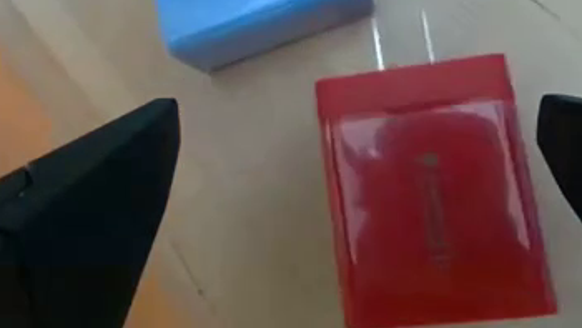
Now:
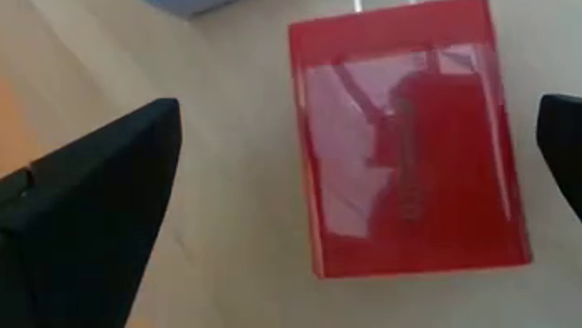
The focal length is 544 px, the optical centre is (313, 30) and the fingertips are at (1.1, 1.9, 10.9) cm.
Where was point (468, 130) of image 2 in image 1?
[490, 181]
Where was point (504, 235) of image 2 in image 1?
[529, 285]
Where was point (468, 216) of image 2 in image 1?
[494, 266]
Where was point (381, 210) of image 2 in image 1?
[409, 260]
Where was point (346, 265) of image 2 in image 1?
[376, 316]
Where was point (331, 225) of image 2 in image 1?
[360, 275]
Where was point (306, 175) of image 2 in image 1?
[336, 226]
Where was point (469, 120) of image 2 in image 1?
[491, 171]
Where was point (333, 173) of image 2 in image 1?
[361, 224]
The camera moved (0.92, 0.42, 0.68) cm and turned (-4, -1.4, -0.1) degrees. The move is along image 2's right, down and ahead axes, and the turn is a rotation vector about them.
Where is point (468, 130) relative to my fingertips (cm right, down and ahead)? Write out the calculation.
Match in image 1: (490, 181)
Lens distortion: small
With the camera's turn undone = (490, 181) rotated by (4, 1.4, 0.1) degrees = (501, 142)
Disparity in x = 501 - 468 = 33 px
Pixels from centre = 501 - 313 = 188 px
Depth = (focal length * move right - pixels from centre * move ahead) / disparity = (544 * 0.92 - 188 * 0.68) / 33 = (500.48 - 127.84) / 33 = 372.64 / 33 = 11.3 cm
Right of the camera = (x - centre x) * depth / focal length = (468 - 313) * 11.3 / 544 = 3.2 cm
Down from the camera = (y - centre y) * depth / focal length = (130 - 30) * 11.3 / 544 = 2.1 cm
Offset = (right, down, depth) - fingertips = (3.2, 2.1, 11.3) - (1.1, 1.9, 10.9) = (2.1, 0.2, 0.4) cm
If I closed now, would that point be between the fingertips? maybe
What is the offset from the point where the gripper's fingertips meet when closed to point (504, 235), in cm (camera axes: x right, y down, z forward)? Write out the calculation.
Match in image 1: (529, 285)
Lens distortion: small
With the camera's turn undone = (529, 285) rotated by (4, 1.4, 0.1) degrees = (537, 243)
Disparity in x = 537 - 504 = 33 px
Pixels from centre = 537 - 313 = 224 px
Depth = (focal length * move right - pixels from centre * move ahead) / disparity = (544 * 0.92 - 224 * 0.68) / 33 = (500.48 - 152.32) / 33 = 348.16 / 33 = 10.6 cm
Right of the camera = (x - centre x) * depth / focal length = (504 - 313) * 10.6 / 544 = 3.7 cm
Down from the camera = (y - centre y) * depth / focal length = (235 - 30) * 10.6 / 544 = 4.0 cm
Offset = (right, down, depth) - fingertips = (3.7, 4.0, 10.6) - (1.1, 1.9, 10.9) = (2.6, 2.1, -0.3) cm
If I closed now, would that point be between the fingertips? no
